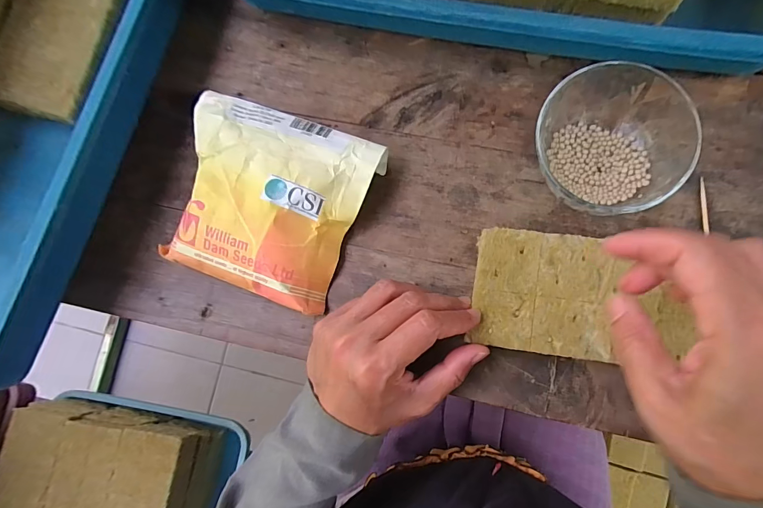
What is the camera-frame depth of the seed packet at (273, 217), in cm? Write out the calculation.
Edge pixels: (194, 107), (385, 173)
Real span parallel to the image plane ≈ 13.9 cm
Span in the image = √((385 − 194)² + (173 − 107)²) = 202 px
Focal length ≈ 380 px
Distance from the camera = focal length × real span / span in the image = 380 × 13.9 / 202 = 26.1 cm
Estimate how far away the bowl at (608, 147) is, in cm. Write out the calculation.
Edge pixels: (535, 138), (702, 138)
Real span parallel to the image plane ≈ 10.7 cm
Span in the image = 702 − 535 = 167 px
Distance from the camera = focal length × real span / span in the image = 380 × 10.7 / 167 = 24.3 cm
